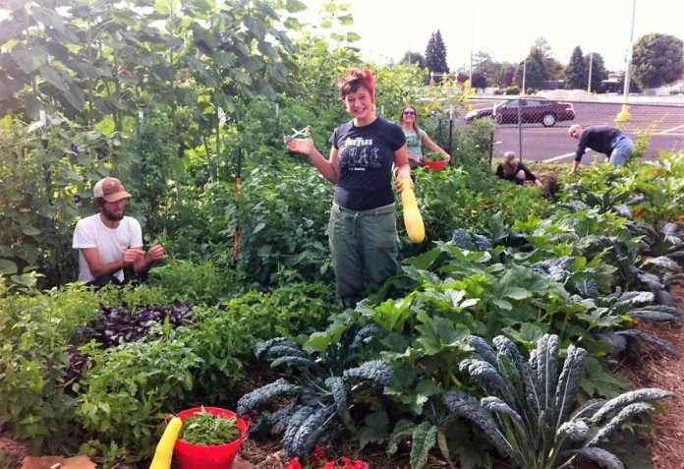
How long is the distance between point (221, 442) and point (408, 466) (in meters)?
0.85

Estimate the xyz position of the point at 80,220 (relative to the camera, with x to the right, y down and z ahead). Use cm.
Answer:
(-188, -10, 432)

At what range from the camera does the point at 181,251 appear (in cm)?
491

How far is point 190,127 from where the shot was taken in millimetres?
6543

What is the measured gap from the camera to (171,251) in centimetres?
478

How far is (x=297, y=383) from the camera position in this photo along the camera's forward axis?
3416mm

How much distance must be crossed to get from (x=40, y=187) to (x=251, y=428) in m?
2.28

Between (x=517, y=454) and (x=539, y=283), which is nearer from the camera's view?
(x=517, y=454)

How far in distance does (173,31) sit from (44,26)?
155 cm

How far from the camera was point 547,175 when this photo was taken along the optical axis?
1070 cm

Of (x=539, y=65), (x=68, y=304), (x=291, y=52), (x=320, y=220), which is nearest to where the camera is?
(x=68, y=304)

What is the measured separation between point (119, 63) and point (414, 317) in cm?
404

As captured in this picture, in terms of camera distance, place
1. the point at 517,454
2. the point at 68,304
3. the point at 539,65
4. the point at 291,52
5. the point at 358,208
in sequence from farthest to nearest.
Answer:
the point at 539,65
the point at 291,52
the point at 358,208
the point at 68,304
the point at 517,454

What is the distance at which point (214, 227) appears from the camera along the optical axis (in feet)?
16.7

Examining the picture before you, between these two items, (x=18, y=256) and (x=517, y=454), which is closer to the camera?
(x=517, y=454)

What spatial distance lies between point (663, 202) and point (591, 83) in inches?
2240

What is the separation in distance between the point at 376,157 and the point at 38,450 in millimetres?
2362

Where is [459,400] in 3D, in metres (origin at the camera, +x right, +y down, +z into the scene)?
(0.51, 0.72, 2.63)

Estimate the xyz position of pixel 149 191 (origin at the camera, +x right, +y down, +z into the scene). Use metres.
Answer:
(-1.65, -0.37, 5.19)

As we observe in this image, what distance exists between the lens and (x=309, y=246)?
4.34 metres

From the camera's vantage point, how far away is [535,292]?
334 centimetres

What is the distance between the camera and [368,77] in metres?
3.66

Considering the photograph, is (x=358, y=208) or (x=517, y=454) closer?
(x=517, y=454)
